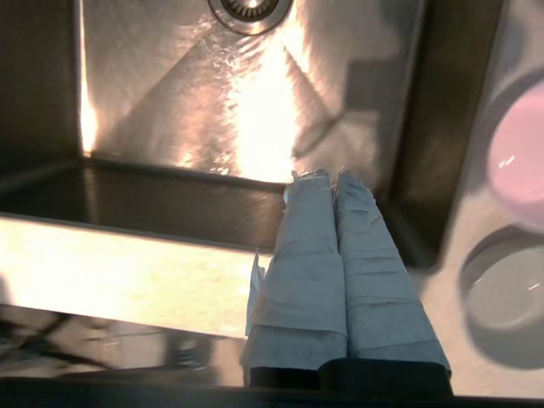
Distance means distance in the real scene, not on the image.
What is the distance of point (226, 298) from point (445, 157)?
0.257 meters

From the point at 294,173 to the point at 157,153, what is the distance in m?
0.202

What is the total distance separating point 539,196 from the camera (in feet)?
1.047

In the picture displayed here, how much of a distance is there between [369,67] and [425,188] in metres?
0.188

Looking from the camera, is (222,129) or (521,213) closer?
(521,213)

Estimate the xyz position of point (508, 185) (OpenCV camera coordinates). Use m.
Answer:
(0.215, -0.017, 0.316)

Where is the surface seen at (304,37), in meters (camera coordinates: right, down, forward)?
(0.043, -0.219, 0.477)

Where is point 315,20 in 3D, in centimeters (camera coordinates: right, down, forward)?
(5.7, -23.7, 46.8)

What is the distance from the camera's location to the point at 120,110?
53.2cm

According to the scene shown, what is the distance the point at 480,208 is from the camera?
1.054 ft

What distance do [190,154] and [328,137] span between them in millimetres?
202

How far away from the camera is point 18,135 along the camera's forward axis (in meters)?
0.443

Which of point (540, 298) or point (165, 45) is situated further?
point (165, 45)

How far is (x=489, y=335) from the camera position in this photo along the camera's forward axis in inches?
13.76

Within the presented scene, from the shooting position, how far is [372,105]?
1.598ft

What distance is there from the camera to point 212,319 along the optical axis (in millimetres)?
374

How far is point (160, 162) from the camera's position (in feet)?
1.796

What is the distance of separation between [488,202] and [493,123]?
2.77 inches

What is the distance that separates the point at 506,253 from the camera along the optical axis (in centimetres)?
31.9

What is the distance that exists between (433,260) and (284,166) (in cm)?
25.3

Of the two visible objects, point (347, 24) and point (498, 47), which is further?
point (347, 24)
